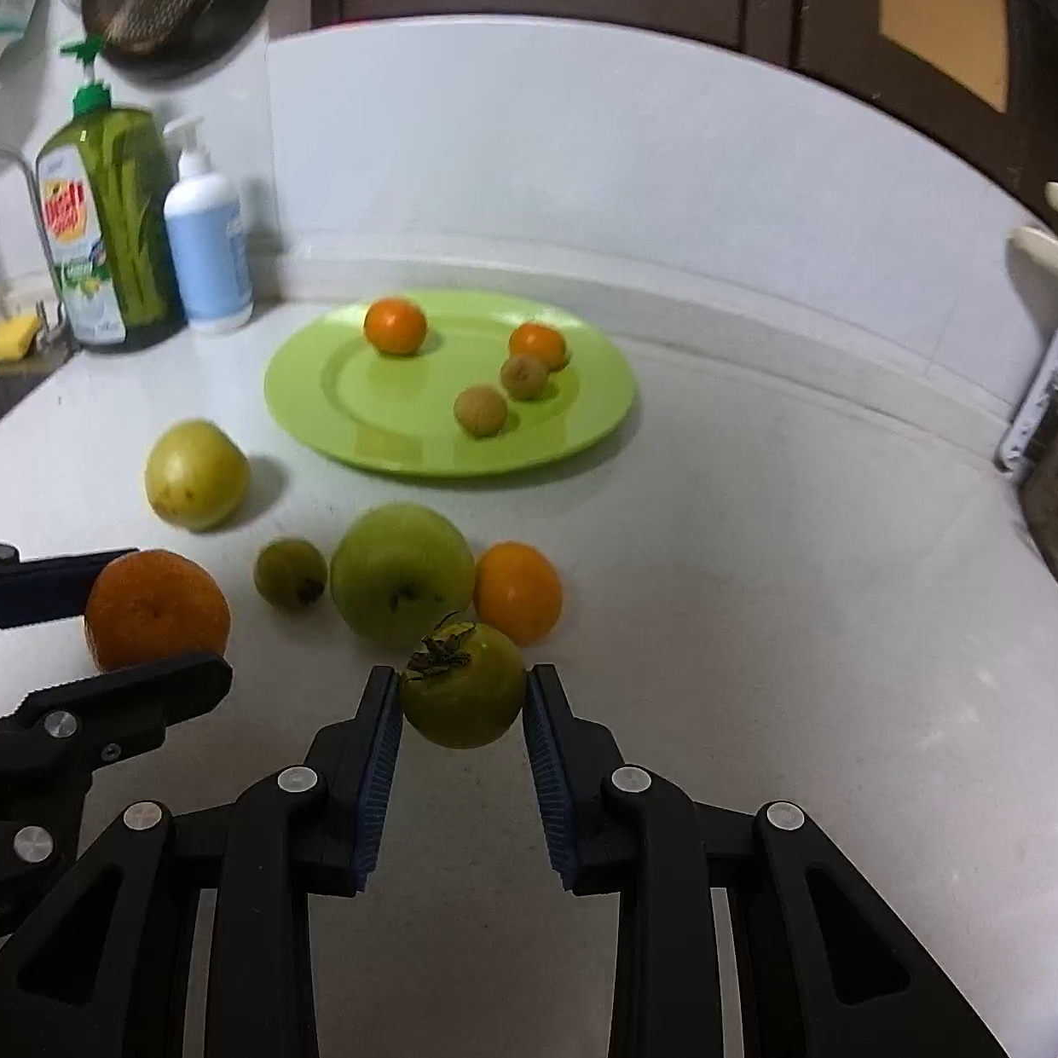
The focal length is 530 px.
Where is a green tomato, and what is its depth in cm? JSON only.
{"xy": [465, 677], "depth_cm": 10.8}
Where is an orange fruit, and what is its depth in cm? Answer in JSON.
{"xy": [153, 604], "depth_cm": 11.0}
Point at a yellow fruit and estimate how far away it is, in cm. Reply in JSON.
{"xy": [196, 470], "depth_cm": 19.8}
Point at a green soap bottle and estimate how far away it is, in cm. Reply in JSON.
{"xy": [106, 177], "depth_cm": 25.3}
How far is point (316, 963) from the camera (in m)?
0.110
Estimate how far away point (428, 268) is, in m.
0.376
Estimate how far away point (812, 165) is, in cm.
24.0
